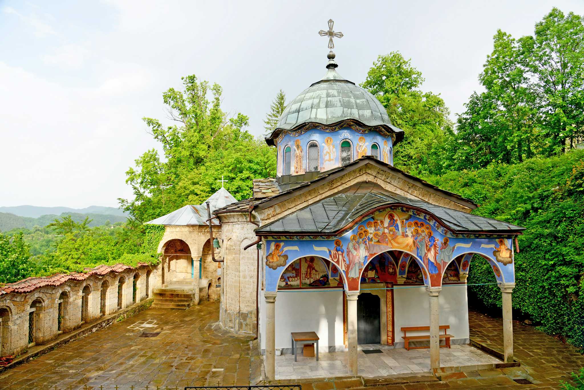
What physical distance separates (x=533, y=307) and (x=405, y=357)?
5605 mm

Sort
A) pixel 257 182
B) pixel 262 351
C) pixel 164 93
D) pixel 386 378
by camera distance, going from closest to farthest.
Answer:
1. pixel 386 378
2. pixel 262 351
3. pixel 257 182
4. pixel 164 93

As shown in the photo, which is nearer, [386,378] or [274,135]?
[386,378]

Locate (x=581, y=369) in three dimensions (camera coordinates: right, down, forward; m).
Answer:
(7.05, 4.24, 8.18)

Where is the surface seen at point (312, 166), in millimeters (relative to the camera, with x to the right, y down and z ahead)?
(747, -1049, 12461)

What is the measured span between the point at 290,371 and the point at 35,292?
8.01 metres

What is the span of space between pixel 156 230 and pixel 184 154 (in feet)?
39.9

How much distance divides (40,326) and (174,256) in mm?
11385

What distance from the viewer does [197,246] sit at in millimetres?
18344

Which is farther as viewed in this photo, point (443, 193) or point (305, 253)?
point (443, 193)

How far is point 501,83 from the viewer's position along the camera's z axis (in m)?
19.1

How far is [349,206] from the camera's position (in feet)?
31.2

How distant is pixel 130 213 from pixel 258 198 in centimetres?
2053

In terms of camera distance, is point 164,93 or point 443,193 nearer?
point 443,193

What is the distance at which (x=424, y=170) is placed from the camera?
2494 centimetres

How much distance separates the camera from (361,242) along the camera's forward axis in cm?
859

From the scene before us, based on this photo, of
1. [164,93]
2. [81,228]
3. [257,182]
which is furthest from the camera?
[164,93]

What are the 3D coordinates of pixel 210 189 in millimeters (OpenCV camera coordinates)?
(-6325, -419, 25969)

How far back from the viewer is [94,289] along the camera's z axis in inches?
516

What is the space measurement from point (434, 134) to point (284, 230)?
22.4 meters

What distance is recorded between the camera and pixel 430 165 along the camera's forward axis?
24672mm

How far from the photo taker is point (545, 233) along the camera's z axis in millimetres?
11023

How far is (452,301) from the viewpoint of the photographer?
1115 centimetres
